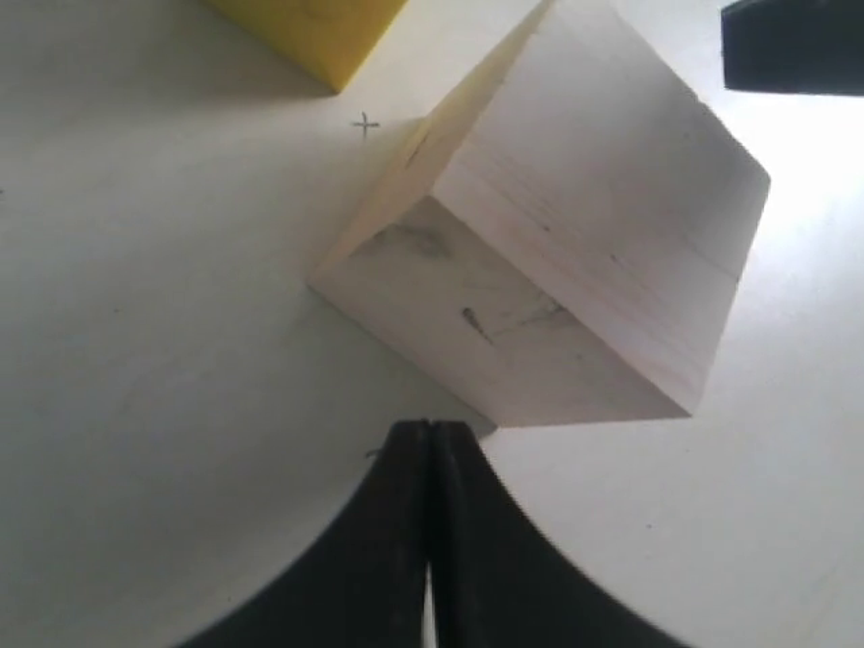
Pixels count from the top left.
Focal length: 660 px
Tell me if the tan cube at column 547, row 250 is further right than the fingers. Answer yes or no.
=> Yes.
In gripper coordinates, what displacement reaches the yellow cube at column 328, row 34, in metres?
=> 0.03 to the left / 0.07 up / 0.11 forward
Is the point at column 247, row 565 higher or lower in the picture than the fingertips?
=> Lower.
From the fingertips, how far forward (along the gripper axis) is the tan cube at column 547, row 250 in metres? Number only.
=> 0.03
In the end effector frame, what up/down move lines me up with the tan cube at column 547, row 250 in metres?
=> 0.03 up
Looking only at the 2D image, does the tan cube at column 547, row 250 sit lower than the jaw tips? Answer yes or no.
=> No.
